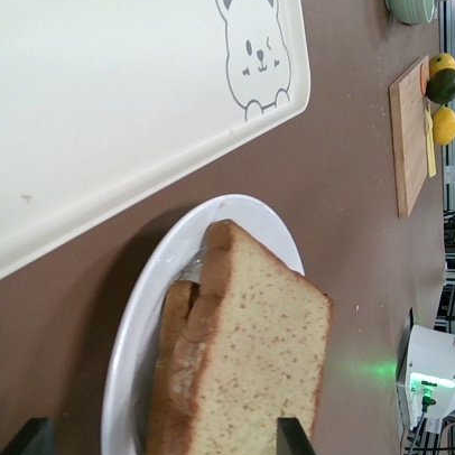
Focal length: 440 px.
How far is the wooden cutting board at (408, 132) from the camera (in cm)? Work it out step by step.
True span ~ 27.2 cm
Opposite edges: (407, 216), (409, 67)
Span in pixels = sqrt((409 - 407)**2 + (216 - 67)**2) = 149 px
Distance = focal length * true span / span in pixels = 440 * 27.2 / 149 = 80.3 cm
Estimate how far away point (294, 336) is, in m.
0.261
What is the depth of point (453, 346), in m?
0.818
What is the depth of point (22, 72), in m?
0.178
